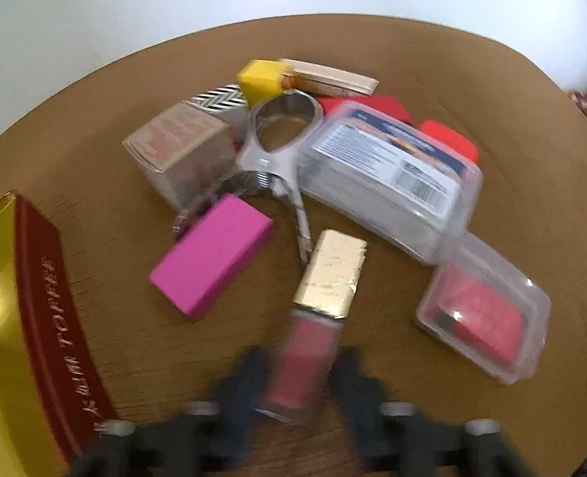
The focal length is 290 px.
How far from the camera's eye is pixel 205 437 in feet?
0.204

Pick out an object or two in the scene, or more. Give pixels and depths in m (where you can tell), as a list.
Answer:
- cardboard box (180,148): 0.134 m
- gold cap (320,309)
- beige stick (331,76): 0.194 m
- wooden table (513,131)
- metal clip (278,141)
- magenta block (212,255): 0.136 m

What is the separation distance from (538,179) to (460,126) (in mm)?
86

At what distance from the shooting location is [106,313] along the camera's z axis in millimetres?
143

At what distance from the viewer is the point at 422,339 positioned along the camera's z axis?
0.128 meters

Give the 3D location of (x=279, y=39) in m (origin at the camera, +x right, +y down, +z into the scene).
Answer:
(-0.018, -0.240, 0.280)

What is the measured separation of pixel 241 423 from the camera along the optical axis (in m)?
0.067

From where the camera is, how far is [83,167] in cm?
20.5

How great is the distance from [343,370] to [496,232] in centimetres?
14.6

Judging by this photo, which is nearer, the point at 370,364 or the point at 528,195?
the point at 370,364

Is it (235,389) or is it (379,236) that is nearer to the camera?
(235,389)

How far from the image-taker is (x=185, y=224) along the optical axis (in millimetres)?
147

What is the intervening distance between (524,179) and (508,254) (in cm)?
8.6

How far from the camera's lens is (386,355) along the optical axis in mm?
126

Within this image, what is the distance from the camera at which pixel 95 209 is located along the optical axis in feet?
0.595

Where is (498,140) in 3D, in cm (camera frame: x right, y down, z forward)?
(18.0, -9.5, 19.6)

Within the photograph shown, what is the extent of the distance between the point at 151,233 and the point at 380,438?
0.547 ft

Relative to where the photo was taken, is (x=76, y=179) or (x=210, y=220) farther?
(x=76, y=179)
